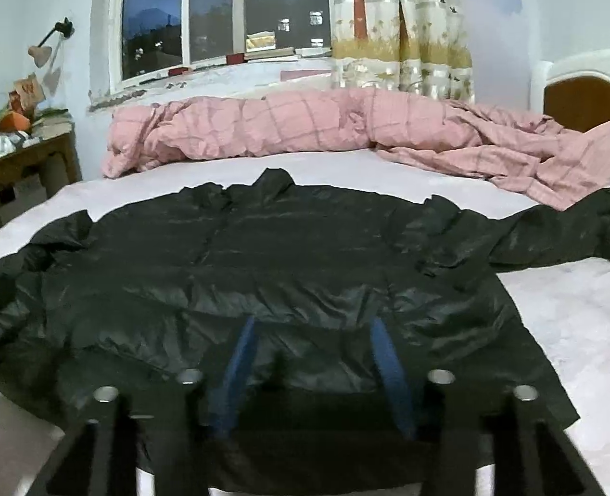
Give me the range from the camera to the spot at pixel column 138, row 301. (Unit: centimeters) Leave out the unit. 24.2
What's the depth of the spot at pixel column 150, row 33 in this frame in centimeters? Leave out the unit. 110.0
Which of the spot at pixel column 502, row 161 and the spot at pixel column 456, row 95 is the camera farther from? spot at pixel column 456, row 95
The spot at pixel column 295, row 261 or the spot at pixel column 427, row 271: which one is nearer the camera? spot at pixel column 427, row 271
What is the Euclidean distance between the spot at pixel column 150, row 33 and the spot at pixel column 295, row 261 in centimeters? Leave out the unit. 161.3
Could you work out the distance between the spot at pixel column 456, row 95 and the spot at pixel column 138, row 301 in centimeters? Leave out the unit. 131.6
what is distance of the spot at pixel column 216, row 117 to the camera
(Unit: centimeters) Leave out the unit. 86.7
